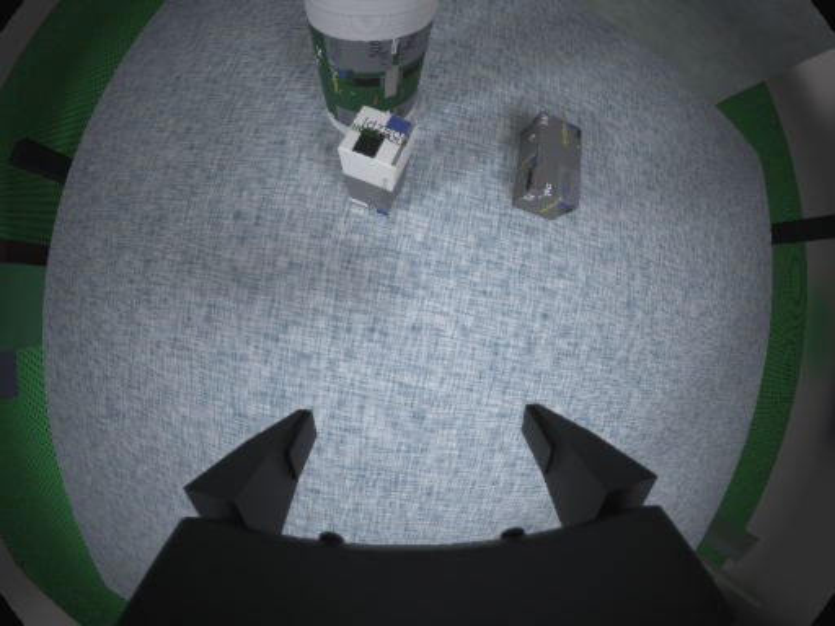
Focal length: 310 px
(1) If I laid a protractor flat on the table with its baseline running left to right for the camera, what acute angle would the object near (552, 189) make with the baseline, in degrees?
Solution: 78
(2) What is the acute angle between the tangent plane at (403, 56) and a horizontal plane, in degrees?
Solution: 90
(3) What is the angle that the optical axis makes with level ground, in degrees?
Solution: 82
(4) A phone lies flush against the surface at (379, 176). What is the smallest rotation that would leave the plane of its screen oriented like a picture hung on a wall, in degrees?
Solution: 0
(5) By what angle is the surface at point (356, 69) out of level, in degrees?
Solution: 90
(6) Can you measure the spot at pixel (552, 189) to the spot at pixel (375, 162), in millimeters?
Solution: 129
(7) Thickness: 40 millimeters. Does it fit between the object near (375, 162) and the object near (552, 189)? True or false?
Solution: true
